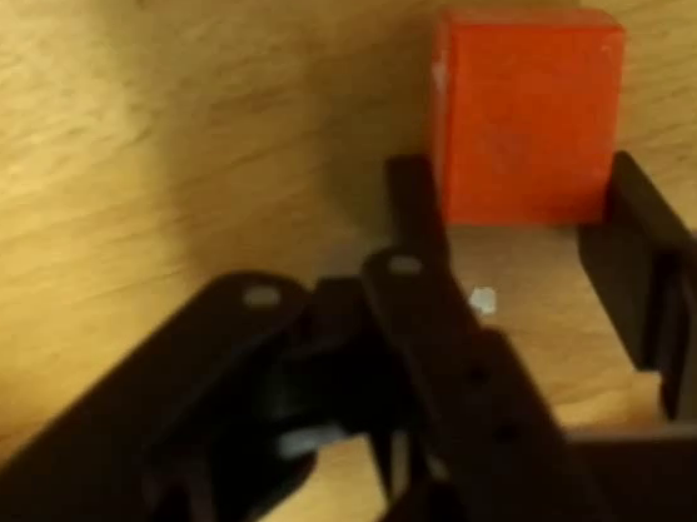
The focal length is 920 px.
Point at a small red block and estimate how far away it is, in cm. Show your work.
Location: (527, 61)
Edges: (528, 10), (528, 223)
Size in the image = 223 - 10 = 213 px
True size ~ 3.4 cm
Depth = focal length * true size / size in the image = 920 * 3.4 / 213 = 14.7 cm
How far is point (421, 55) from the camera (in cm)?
16.0
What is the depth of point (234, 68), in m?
0.160
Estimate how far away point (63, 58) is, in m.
0.158
